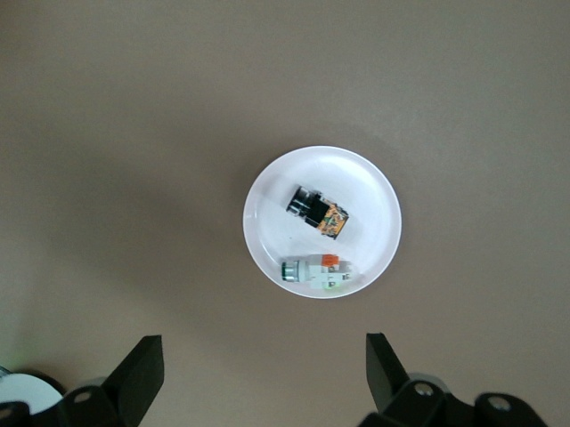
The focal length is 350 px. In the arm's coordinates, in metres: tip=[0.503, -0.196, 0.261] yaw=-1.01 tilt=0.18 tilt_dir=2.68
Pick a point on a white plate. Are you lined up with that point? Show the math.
White plate: at (278, 236)
Going straight down, the gripper lands at: (306, 224)
Error right in the image ≈ -0.037 m
Error up in the image ≈ -0.022 m
Image right, in the arm's axes = (cos(yaw), sin(yaw)) = (cos(-1.01), sin(-1.01)) = (0.532, -0.847)
Image up, in the arm's axes = (-sin(yaw), cos(yaw)) = (0.847, 0.532)
Move = error right · image right + error up · image up = -0.037 · (0.532, -0.847) + (-0.022) · (0.847, 0.532) = (-0.038, 0.020) m
Goal = tip + move = (0.503, -0.196) + (-0.038, 0.020) = (0.465, -0.176) m
Distance to move = √((-0.038)² + 0.020²) = 0.043 m
Lined up (within 0.02 m)? 0.043 ≥ 0.02, so no
